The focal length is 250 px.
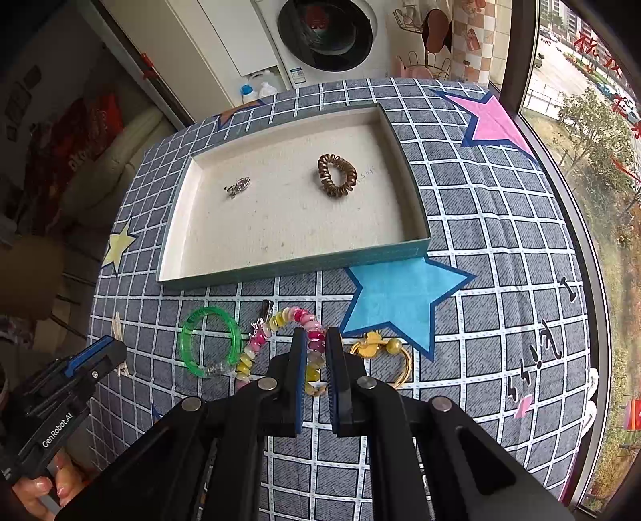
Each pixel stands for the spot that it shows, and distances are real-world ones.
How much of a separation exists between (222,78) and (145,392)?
1.309m

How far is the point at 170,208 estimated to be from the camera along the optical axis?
1.114ft

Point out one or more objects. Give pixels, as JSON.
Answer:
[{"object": "window", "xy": [593, 152]}]

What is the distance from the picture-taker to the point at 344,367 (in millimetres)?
83

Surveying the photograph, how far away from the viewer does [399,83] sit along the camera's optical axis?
1.017 feet

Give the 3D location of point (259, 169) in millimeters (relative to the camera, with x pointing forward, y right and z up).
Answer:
(304, -73, 139)

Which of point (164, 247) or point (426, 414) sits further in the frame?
point (164, 247)

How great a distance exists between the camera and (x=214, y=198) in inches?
12.15

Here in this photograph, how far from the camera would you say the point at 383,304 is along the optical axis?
8.28 inches

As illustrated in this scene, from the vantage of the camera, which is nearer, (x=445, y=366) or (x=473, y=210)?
(x=445, y=366)

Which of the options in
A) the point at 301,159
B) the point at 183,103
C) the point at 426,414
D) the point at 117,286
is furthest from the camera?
the point at 183,103

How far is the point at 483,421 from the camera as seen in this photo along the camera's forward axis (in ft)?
0.486

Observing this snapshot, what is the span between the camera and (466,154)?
0.777 ft

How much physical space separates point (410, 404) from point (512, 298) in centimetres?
19.2

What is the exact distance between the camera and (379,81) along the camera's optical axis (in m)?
0.321

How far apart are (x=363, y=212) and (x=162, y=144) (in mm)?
512

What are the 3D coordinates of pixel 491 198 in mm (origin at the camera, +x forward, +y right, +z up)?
(213, 198, 84)

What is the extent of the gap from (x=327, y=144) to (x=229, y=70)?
3.977 feet
